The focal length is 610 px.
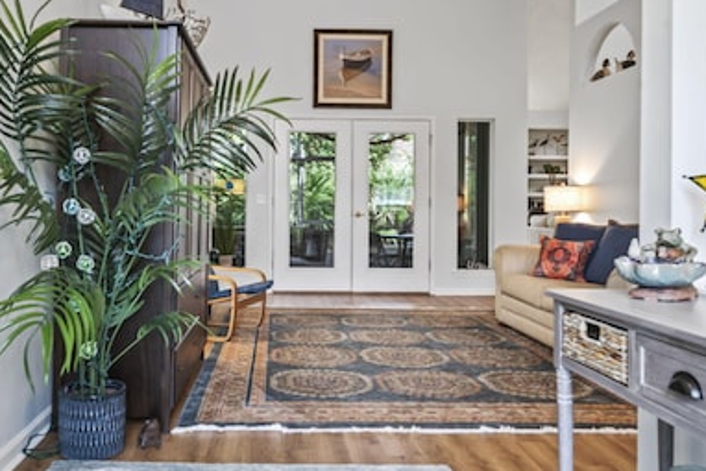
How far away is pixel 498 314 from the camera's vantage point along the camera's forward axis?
529cm

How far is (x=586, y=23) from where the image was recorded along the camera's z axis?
6.01 metres

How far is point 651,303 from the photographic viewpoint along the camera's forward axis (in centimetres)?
144

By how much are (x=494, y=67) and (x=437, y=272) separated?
2.45 metres

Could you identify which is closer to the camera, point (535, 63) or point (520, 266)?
point (520, 266)

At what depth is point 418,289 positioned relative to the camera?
712 centimetres

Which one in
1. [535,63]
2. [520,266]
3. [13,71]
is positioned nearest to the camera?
[13,71]

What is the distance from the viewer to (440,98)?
7.11 m

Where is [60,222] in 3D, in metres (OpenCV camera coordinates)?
(-1.21, -0.05, 2.43)

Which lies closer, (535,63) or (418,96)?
(418,96)

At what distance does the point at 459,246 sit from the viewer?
720 centimetres

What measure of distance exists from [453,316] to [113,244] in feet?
12.4

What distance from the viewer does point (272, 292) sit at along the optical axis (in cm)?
684

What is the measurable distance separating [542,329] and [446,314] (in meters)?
1.47

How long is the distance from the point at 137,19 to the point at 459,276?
16.9 feet

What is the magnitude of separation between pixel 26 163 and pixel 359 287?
526 cm

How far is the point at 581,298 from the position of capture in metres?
1.52

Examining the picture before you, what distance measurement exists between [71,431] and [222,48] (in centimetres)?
550

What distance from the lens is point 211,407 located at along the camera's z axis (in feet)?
9.37

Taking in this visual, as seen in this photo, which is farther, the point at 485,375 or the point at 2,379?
the point at 485,375

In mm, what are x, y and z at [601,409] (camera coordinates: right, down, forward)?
(1189, 839, 3054)

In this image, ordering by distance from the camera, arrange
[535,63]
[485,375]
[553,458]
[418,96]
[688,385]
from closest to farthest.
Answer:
1. [688,385]
2. [553,458]
3. [485,375]
4. [418,96]
5. [535,63]

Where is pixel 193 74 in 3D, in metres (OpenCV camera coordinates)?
(-0.80, -0.80, 2.98)
